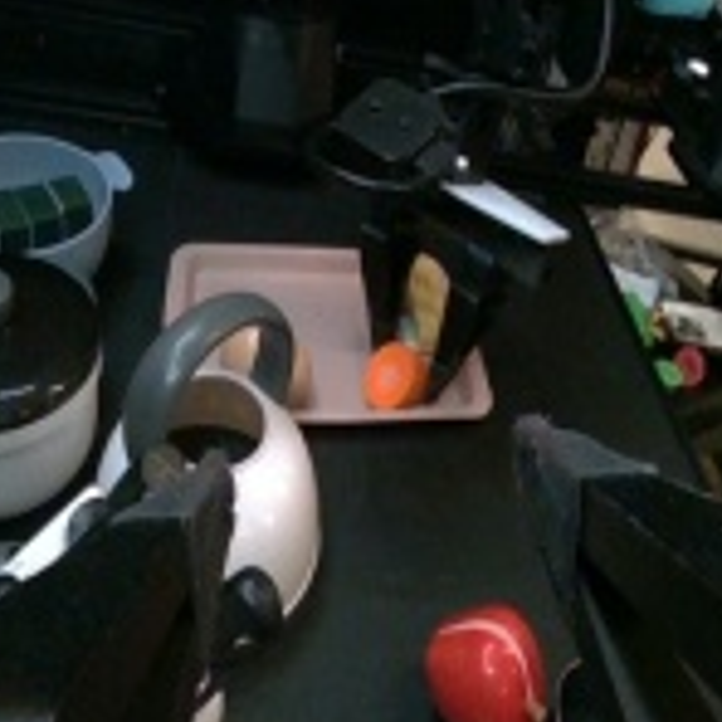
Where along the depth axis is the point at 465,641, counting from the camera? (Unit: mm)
341 mm.
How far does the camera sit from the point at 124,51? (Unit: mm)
710 mm.
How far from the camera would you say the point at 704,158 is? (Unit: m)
0.744 m.
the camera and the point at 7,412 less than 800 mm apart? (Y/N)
Y.
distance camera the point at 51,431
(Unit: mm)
375 mm.
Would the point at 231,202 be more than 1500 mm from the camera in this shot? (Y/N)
N.
